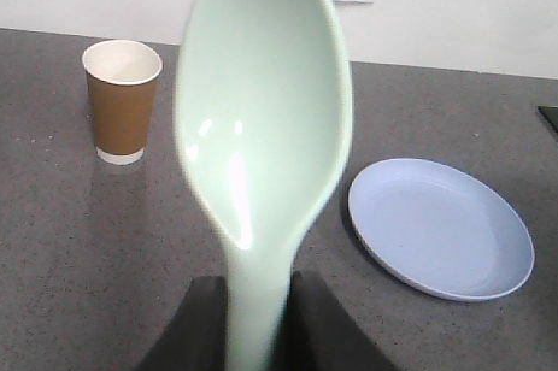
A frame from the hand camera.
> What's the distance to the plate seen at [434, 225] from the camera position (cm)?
73 centimeters
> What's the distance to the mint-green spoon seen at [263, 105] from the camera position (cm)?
13 centimeters
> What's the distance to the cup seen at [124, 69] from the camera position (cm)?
71 centimeters
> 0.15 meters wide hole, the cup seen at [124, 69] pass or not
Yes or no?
Yes
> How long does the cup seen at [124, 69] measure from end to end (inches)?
6 inches
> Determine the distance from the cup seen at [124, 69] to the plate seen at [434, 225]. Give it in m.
0.42 meters
